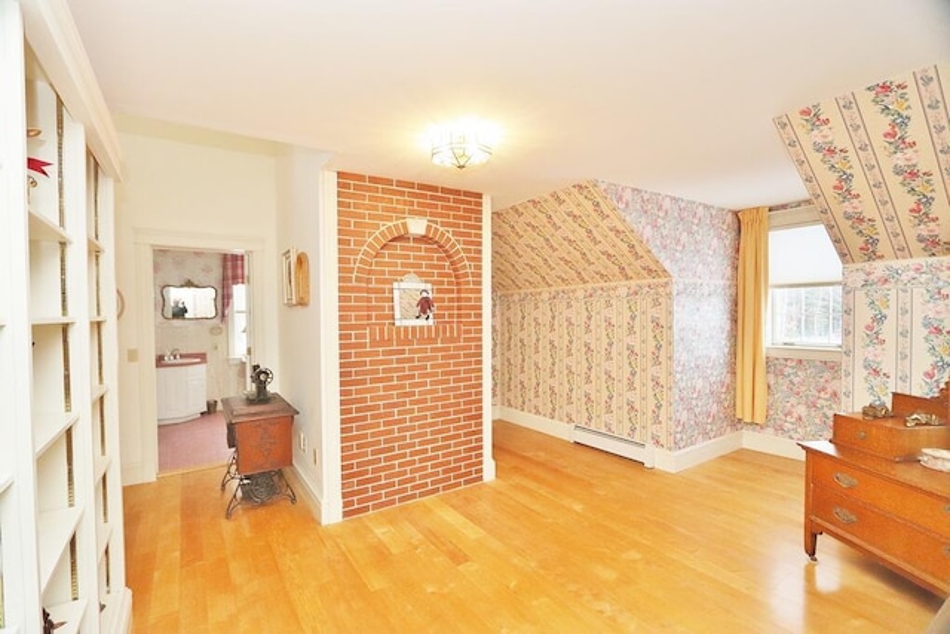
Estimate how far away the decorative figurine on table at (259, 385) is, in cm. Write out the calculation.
Endpoints: (263, 367), (257, 402)
Actual span ≈ 26.7 cm
Span in the image = √((263 - 257)² + (402 - 367)²) = 36 px
Focal length ≈ 450 px
Depth = focal length × actual span / span in the image = 450 × 26.7 / 36 = 333.8 cm
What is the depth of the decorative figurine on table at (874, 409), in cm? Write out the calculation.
Endpoints: (860, 412), (890, 409)
Actual span ≈ 14.2 cm
Span in the image = √((890 - 860)² + (412 - 409)²) = 30 px
Depth = focal length × actual span / span in the image = 450 × 14.2 / 30 = 213.0 cm
